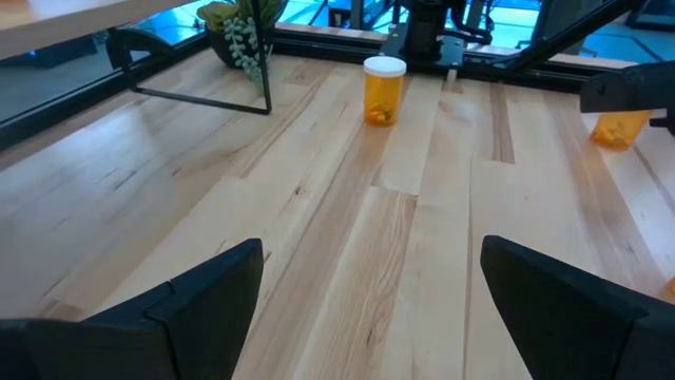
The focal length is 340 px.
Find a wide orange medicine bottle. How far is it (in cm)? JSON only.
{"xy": [383, 68], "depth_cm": 36.0}
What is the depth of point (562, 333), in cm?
7.3
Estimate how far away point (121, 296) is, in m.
0.217
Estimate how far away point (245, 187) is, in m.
0.304
